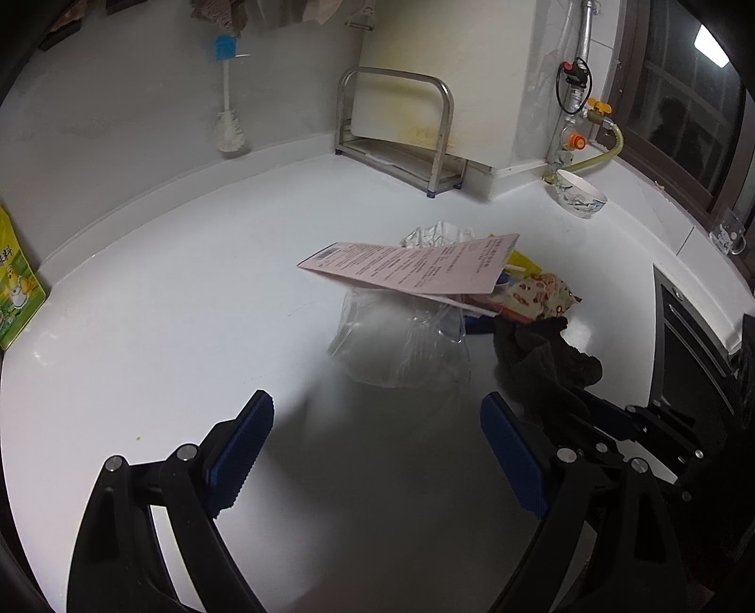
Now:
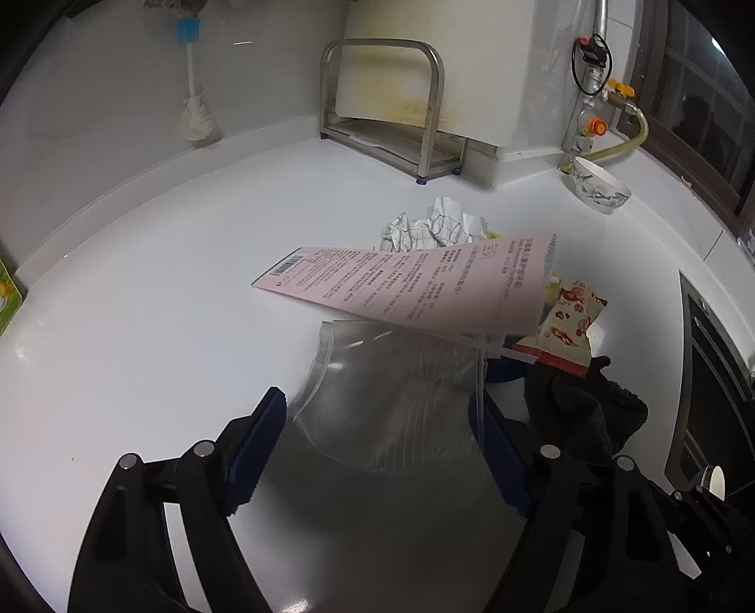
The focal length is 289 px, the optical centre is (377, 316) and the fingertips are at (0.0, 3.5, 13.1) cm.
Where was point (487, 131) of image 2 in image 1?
[488, 155]
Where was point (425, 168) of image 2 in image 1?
[435, 184]
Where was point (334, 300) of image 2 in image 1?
[363, 276]
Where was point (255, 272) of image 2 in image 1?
[297, 258]
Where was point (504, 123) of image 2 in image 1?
[501, 149]
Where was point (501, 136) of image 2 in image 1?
[499, 160]
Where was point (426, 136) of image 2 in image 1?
[437, 158]
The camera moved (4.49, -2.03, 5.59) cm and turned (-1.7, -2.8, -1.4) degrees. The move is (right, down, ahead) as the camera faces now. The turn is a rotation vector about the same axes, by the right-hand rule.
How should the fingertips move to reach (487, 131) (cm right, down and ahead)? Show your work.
Match in image 1: (488, 155)
Lens distortion: too large to triangulate
Depth ≈ 22.1 cm
Right of the camera ≈ 10.5 cm
Down from the camera ≈ -17.7 cm
From the fingertips = (right, down, depth) − fingertips = (10.5, -17.7, 22.1) − (0.0, 3.5, 13.1) = (10.5, -21.2, 9.0) cm
Between the fingers? no
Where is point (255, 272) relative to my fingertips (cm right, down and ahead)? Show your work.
Match in image 1: (297, 258)
Lens distortion: too large to triangulate
Depth ≈ 20.0 cm
Right of the camera ≈ -9.1 cm
Down from the camera ≈ -3.2 cm
From the fingertips = (right, down, depth) − fingertips = (-9.1, -3.2, 20.0) − (0.0, 3.5, 13.1) = (-9.1, -6.7, 6.9) cm
Between the fingers? no
